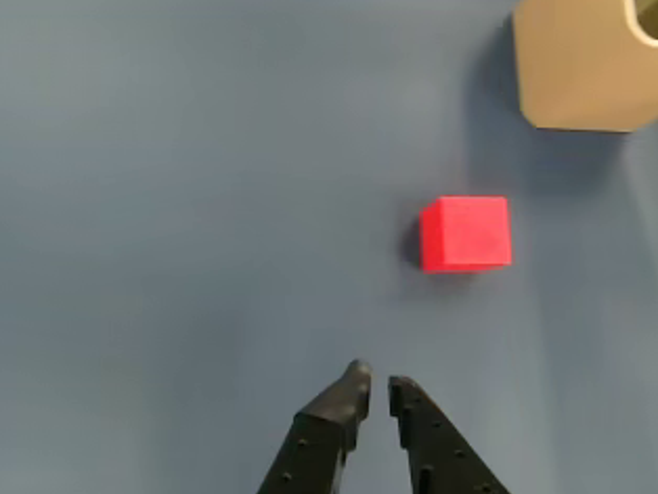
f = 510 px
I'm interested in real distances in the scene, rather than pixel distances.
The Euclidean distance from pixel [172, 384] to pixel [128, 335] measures three centimetres.
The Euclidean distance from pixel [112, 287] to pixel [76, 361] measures three centimetres.
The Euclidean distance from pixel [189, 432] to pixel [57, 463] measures five centimetres.
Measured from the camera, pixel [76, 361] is twenty-three centimetres away.
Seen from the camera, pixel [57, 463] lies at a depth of twenty-two centimetres.
